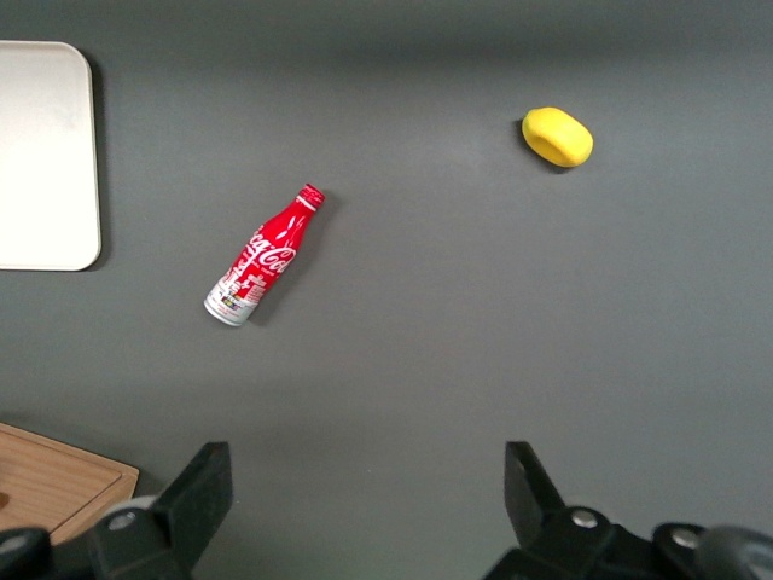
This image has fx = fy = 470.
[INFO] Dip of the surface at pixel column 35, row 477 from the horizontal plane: 61 deg
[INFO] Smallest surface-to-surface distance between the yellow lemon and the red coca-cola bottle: 24.2cm
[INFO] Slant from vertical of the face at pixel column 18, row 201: 88 deg
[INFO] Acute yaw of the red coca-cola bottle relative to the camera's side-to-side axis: 49 deg
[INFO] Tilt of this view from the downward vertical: 8 deg
